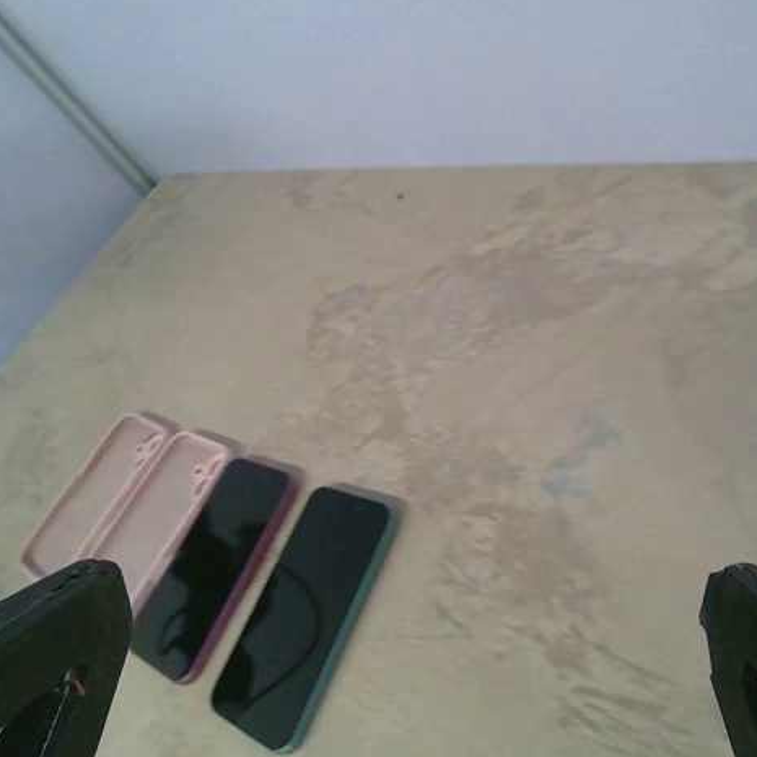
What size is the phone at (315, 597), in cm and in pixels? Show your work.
Real size ≈ 14.4 cm
Edge pixels: (248, 733), (365, 499)
Size in pixels = √((365 - 248)² + (733 - 499)²) = 262 px
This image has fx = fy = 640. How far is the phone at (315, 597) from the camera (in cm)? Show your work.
Distance from the camera = focal length · real size / size in pixels = 640 · 14.4 / 262 = 35.2 cm
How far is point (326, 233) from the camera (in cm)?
61.4
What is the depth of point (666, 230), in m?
0.430
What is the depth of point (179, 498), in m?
0.488
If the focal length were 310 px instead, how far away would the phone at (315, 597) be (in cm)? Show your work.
Distance from the camera = focal length · real size / size in pixels = 310 · 14.4 / 262 = 17.0 cm
